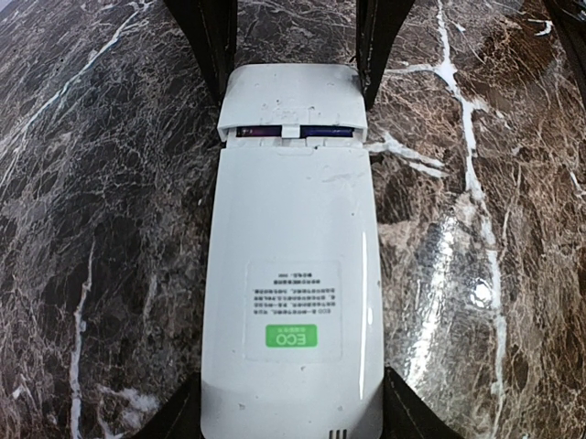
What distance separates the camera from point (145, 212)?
12.3 cm

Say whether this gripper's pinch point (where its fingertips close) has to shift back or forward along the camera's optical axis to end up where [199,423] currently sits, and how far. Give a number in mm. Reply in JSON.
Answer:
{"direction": "back", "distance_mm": 28}

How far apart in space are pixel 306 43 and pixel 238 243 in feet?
0.405

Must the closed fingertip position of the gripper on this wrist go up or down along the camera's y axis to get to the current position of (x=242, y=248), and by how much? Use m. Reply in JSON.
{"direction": "up", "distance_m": 0.046}

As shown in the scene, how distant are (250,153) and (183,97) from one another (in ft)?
0.213

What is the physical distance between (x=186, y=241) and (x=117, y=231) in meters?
0.033

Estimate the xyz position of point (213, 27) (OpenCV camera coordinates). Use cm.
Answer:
(-2.6, -6.9, 9.6)

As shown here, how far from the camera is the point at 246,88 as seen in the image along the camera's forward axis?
0.116 metres

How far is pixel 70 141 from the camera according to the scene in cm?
14.2

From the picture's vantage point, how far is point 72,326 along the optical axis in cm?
10.7

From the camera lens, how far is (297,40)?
156 millimetres

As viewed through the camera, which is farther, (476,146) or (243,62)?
(243,62)

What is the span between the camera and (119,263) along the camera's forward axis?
0.116 m

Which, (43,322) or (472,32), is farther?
(472,32)

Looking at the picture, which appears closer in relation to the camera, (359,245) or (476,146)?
(359,245)

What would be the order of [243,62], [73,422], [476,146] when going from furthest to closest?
[243,62], [476,146], [73,422]

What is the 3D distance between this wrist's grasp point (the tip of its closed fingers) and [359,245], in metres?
0.051

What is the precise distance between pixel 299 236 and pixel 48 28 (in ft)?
1.032

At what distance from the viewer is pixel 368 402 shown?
3.06 inches

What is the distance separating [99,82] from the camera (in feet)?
0.515

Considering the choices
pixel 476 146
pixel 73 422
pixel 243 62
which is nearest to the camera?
pixel 73 422

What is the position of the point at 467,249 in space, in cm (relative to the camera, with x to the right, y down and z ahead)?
(7.2, 1.1, 11.0)

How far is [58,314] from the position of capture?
4.28 inches

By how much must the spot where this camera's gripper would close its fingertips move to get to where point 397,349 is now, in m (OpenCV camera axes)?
(0.037, -0.009, 0.007)

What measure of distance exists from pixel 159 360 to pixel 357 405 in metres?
0.071

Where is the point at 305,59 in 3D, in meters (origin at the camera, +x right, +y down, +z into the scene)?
(0.011, -0.085, 0.150)

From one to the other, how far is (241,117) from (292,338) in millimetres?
79
